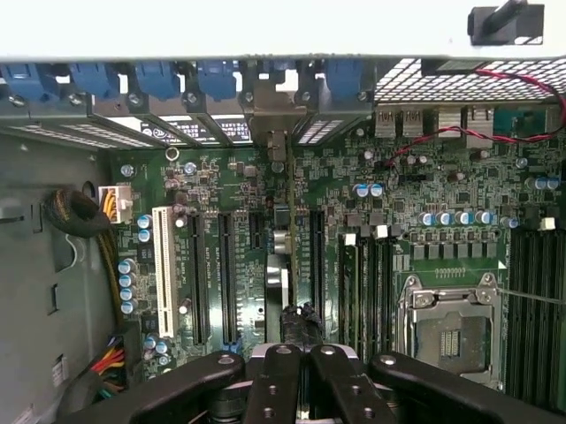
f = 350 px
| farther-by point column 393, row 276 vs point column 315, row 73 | 12 cm |
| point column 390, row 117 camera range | 22 cm |
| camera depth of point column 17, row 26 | 8 cm |
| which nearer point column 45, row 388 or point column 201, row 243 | Point column 45, row 388 |
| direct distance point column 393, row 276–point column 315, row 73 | 16 cm |
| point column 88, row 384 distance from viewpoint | 19 cm |
